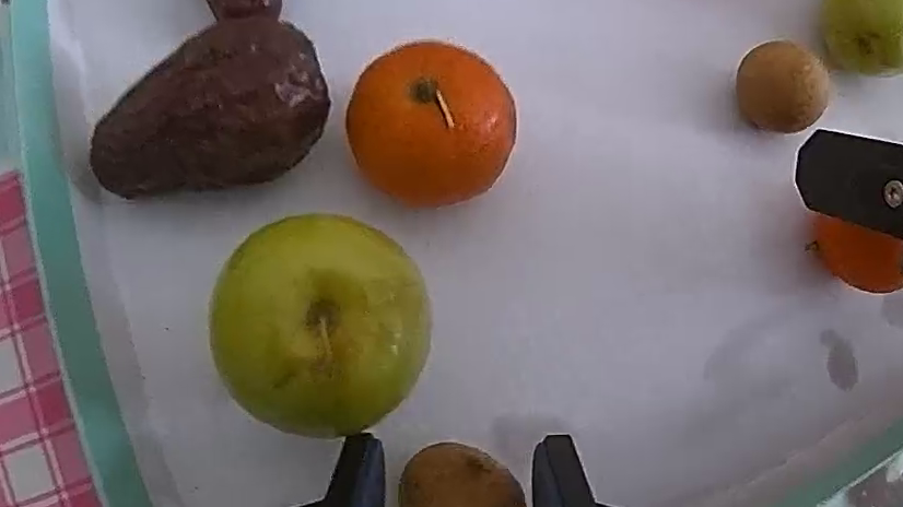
**Question:** I'd like the distance from the camera to the small orange located at (430,115).
**Answer:** 13 centimetres.

**Question:** What width must the gripper clear to close on the small orange located at (430,115)?
**Answer:** 3 centimetres.

**Question:** Could you estimate how far the small brown round fruit located at (460,505) is from the camera?
**Answer:** 12 centimetres.

